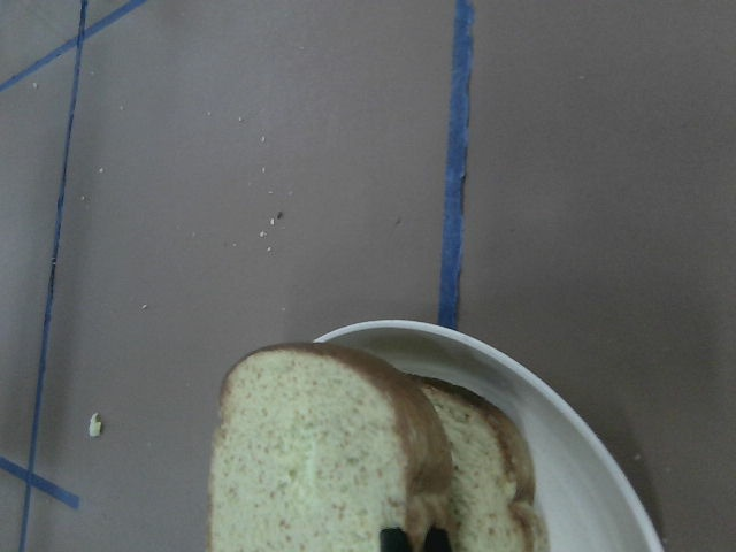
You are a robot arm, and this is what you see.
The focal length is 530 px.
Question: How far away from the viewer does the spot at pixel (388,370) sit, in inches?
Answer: Approximately 6.2 in.

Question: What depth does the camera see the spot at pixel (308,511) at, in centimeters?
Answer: Approximately 15.3 cm.

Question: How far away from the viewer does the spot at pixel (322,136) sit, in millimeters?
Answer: Approximately 286 mm.

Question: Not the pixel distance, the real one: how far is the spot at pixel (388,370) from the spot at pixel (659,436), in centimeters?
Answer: Approximately 9.5 cm.

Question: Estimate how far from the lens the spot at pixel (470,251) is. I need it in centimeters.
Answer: Approximately 22.4 cm.

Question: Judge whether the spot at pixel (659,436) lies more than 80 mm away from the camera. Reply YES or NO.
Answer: YES.

